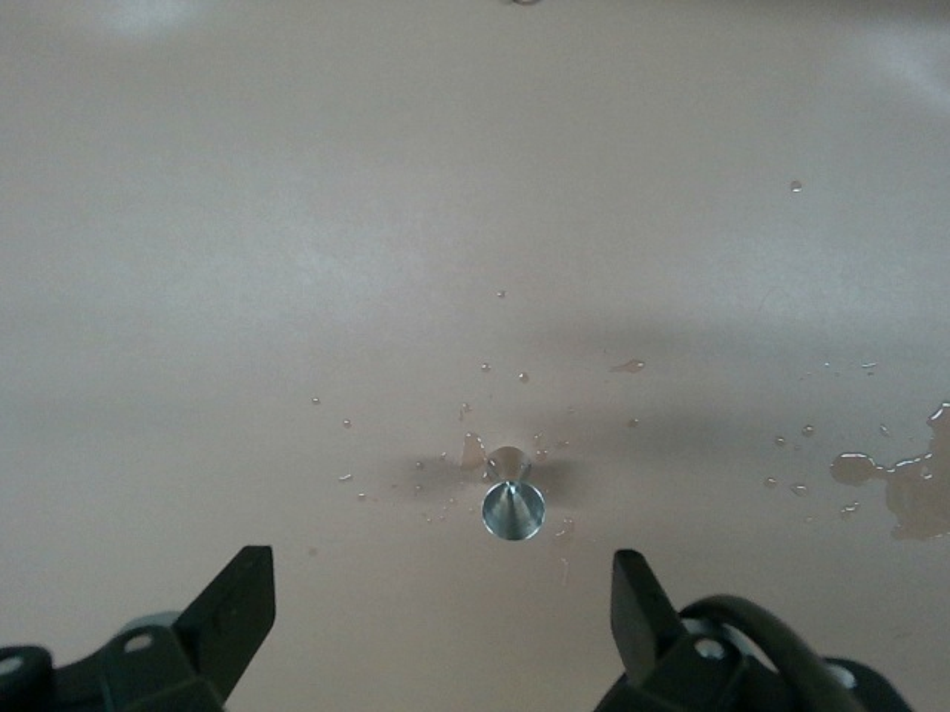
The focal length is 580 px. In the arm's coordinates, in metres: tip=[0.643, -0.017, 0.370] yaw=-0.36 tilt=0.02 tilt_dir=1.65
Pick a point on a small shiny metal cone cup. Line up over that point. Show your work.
Small shiny metal cone cup: at (512, 505)
Spot straight below the gripper: (472, 400)
Offset right in the image ~ 0.031 m
Offset up in the image ~ -0.066 m
Image right, in the arm's axes = (cos(yaw), sin(yaw)) = (cos(-0.36), sin(-0.36)) = (0.936, -0.352)
Image up, in the arm's axes = (-sin(yaw), cos(yaw)) = (0.352, 0.936)
Move = offset right * image right + offset up * image up = 0.031 * (0.936, -0.352) + (-0.066) * (0.352, 0.936) = (0.006, -0.073) m
Target = tip + move = (0.643, -0.017) + (0.006, -0.073) = (0.649, -0.090) m
Distance to move = sqrt(0.006**2 + (-0.073)**2) = 0.073 m
Lined up already (within 0.02 m)? 0.073 >= 0.02, so no
